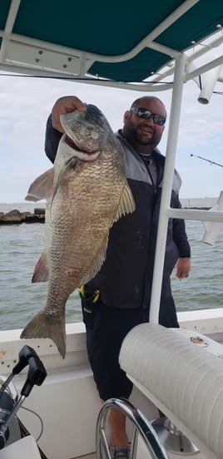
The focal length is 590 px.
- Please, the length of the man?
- 1.59 meters, roughly.
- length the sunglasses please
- Maybe 0.16 meters.
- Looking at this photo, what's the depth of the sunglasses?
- I'd estimate 2.65 meters.
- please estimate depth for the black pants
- 2.62 meters or so.
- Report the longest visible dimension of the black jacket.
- Approximately 0.77 meters.
